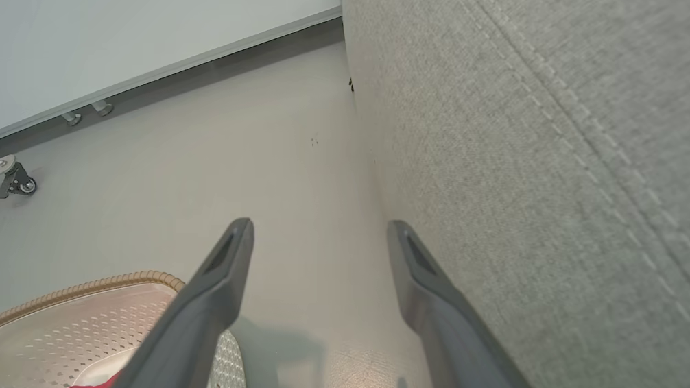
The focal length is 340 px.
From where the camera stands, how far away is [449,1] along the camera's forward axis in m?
0.164

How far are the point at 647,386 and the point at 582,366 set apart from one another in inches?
0.62

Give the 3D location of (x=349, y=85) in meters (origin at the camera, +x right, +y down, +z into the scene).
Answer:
(0.007, -0.198, 0.622)

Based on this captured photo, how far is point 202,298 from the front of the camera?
0.248 feet

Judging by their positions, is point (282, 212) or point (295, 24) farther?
point (295, 24)

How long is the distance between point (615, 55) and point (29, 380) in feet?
1.837

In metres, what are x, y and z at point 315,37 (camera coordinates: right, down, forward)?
(-0.063, -0.335, 0.722)

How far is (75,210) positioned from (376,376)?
607 mm

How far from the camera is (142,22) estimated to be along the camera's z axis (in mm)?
567

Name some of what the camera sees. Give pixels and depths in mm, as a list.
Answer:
- seat (555, 161): 113 mm
- basket (74, 291): 309 mm

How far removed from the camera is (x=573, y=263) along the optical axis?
0.105m

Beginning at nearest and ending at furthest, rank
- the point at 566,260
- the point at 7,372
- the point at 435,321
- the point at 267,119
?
the point at 435,321 → the point at 566,260 → the point at 7,372 → the point at 267,119

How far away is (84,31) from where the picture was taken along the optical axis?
0.550 metres

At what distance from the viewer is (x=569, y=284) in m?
0.105

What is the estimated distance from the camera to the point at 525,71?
0.127 meters

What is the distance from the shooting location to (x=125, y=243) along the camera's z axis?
20.48 inches

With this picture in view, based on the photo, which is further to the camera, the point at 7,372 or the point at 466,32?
the point at 7,372

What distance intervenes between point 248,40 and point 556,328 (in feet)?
2.258
